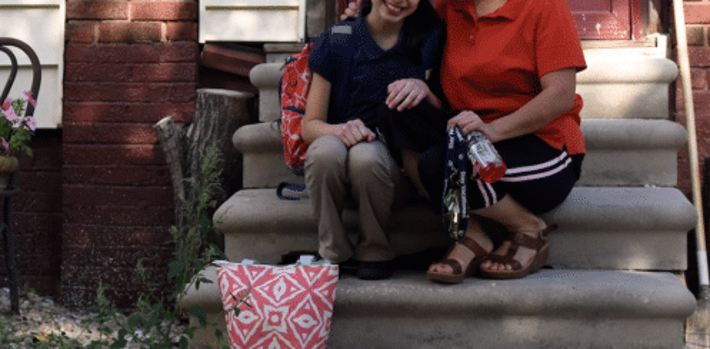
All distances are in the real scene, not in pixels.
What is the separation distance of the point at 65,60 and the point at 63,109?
8.2 inches

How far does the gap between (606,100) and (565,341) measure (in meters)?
1.29

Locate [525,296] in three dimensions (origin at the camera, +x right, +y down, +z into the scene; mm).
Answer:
(500, 364, 3359)

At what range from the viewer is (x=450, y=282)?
340cm

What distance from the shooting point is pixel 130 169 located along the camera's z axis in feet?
14.9

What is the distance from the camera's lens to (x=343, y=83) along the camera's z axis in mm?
3474

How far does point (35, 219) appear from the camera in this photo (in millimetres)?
4665

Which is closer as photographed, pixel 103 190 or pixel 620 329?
pixel 620 329

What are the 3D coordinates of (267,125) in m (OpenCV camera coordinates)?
(-0.33, -0.19, 4.10)

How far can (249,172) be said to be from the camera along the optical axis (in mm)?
4133

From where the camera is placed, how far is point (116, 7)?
452 cm

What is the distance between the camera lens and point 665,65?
172 inches

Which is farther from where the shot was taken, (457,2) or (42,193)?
(42,193)

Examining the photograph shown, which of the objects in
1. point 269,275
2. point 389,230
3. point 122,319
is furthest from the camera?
point 122,319

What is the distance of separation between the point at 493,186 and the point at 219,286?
35.0 inches

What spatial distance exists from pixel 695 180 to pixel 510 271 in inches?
49.4

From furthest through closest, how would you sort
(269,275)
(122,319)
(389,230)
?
1. (122,319)
2. (389,230)
3. (269,275)

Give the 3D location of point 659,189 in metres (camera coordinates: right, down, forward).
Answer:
(1.06, 0.05, 4.03)

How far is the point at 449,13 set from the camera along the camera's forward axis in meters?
3.57

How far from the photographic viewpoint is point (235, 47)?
465 centimetres

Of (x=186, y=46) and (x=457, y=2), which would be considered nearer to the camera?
(x=457, y=2)

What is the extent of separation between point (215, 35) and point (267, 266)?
180 centimetres

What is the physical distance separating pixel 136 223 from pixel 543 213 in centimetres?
177
